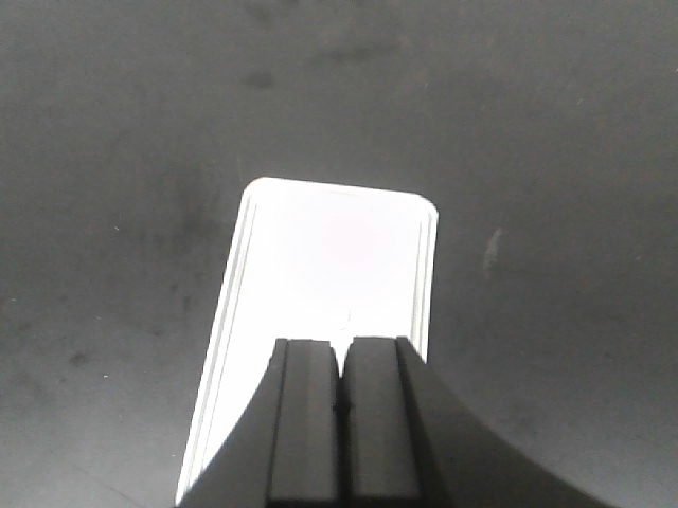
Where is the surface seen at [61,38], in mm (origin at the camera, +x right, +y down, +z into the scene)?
(-249, -181, 479)

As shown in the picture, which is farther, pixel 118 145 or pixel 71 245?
pixel 118 145

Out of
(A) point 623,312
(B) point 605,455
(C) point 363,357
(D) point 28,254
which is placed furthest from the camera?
(D) point 28,254

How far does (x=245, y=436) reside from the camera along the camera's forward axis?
79 mm

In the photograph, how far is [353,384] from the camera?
3.63 inches

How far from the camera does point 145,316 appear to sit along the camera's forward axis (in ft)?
1.251

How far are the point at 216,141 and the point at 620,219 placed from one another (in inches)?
12.65

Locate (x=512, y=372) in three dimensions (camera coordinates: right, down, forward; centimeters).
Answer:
(11.9, 9.2, 36.0)

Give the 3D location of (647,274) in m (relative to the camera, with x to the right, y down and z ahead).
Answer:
(0.224, 0.026, 0.382)

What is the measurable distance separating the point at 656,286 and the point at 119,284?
38.9 centimetres

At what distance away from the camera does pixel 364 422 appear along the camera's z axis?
84mm

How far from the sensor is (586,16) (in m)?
0.471

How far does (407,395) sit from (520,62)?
16.99 inches

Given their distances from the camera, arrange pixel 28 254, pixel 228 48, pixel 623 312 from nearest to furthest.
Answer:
pixel 623 312, pixel 28 254, pixel 228 48

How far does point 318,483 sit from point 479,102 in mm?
417

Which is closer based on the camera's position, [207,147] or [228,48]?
[207,147]

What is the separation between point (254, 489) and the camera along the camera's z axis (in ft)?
0.221

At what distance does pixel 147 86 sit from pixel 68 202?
0.121 meters

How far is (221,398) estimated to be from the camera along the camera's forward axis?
0.354 metres

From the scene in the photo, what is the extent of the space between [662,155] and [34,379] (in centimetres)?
49.7

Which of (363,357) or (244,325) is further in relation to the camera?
(244,325)

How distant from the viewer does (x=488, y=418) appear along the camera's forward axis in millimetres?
350

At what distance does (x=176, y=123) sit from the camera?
44.2 cm
